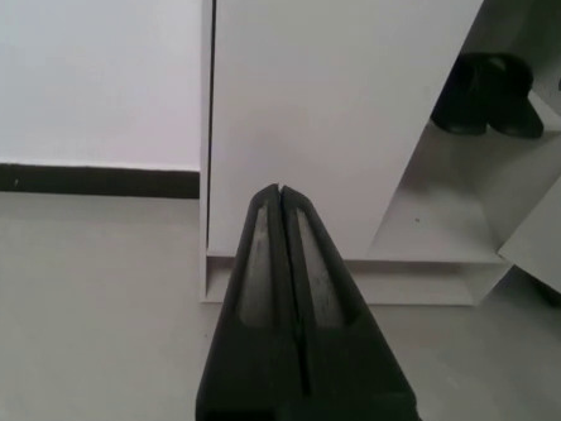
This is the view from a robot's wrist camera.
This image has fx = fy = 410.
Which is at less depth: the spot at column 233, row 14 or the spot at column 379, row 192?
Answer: spot at column 233, row 14
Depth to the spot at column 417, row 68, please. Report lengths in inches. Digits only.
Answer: 17.3
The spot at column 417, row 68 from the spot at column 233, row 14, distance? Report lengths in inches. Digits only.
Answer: 7.8
